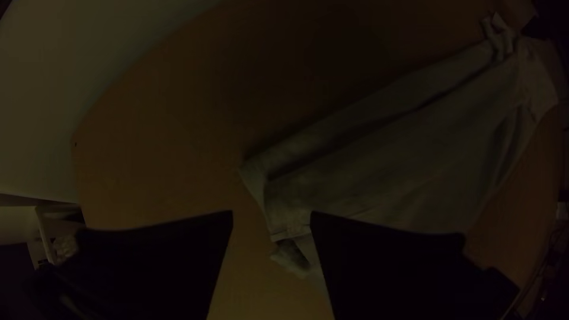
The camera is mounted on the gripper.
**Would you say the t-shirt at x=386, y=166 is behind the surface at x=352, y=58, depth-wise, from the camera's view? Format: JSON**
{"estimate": false}

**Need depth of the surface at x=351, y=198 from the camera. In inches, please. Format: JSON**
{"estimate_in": 5.2}

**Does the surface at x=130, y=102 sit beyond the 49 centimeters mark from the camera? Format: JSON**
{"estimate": false}

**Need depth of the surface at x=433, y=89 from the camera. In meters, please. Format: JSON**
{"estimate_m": 0.140}

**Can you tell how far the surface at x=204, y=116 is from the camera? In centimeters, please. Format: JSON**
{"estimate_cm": 18.7}

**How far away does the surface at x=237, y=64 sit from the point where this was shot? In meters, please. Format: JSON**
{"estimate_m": 0.186}

